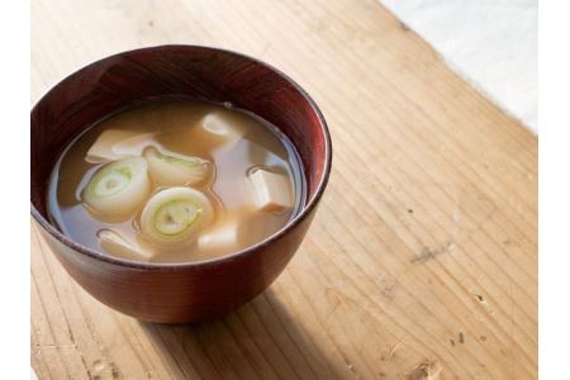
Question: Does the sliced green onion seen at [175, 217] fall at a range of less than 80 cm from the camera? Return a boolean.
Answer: true

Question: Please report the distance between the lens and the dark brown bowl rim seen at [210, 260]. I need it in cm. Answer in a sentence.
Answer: Measured from the camera, the dark brown bowl rim seen at [210, 260] is 39.9 cm away.

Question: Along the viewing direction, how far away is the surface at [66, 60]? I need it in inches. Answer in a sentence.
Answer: The distance between the lens and the surface at [66, 60] is 22.3 in.

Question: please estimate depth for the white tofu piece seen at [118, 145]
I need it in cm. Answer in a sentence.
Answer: Measured from the camera, the white tofu piece seen at [118, 145] is 48.3 cm away.

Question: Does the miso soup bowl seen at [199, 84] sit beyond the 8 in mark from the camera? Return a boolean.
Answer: true

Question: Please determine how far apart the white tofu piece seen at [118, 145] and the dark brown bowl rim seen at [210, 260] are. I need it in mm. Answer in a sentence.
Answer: The 3D distance between the white tofu piece seen at [118, 145] and the dark brown bowl rim seen at [210, 260] comes to 105 mm.

